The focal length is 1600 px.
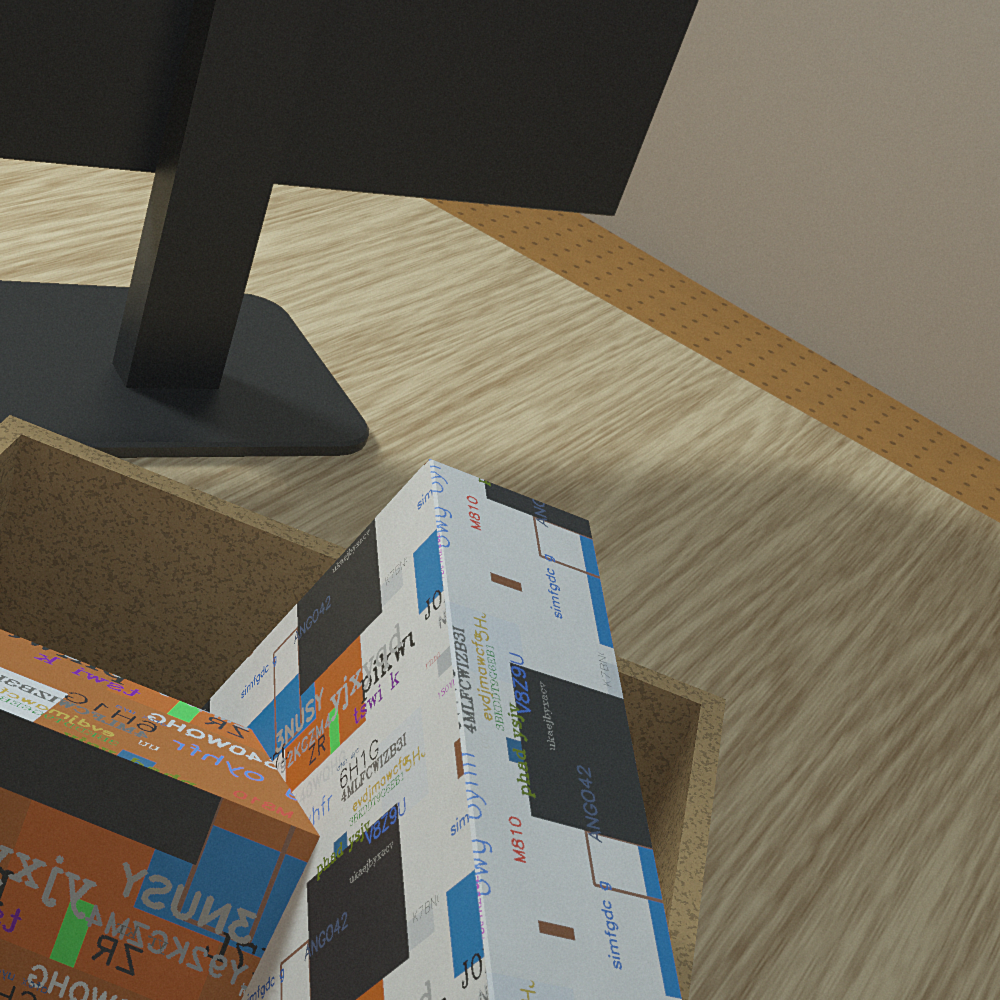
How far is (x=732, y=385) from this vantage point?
116.6 centimetres

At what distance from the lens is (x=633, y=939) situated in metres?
0.376

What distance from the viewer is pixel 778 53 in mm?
2997

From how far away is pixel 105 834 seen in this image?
0.430m

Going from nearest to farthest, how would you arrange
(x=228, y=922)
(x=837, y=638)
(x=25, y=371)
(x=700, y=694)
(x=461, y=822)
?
(x=461, y=822) < (x=228, y=922) < (x=700, y=694) < (x=25, y=371) < (x=837, y=638)

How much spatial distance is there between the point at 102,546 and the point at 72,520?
0.015 metres

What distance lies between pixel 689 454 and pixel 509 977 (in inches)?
28.70

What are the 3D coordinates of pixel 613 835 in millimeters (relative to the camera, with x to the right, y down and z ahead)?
(28, 83, 394)

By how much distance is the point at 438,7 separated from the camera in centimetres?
85.6

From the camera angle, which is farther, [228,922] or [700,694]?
[700,694]

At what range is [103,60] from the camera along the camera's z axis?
78.7cm

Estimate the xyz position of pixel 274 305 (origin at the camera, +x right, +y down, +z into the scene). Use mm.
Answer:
(-143, -124, 1016)

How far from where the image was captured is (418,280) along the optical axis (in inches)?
44.94

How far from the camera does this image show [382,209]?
1228mm

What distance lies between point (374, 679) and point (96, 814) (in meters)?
0.083

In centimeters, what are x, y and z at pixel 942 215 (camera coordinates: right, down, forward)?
(80.5, -51.7, 290.6)

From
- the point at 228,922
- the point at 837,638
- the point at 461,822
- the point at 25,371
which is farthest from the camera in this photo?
the point at 837,638

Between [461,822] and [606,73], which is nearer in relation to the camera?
[461,822]

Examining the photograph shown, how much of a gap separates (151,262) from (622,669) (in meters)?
0.376

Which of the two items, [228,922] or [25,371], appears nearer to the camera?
[228,922]

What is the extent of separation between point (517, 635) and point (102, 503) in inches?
10.28

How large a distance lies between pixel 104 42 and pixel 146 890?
1.608 feet

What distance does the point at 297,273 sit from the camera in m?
1.088
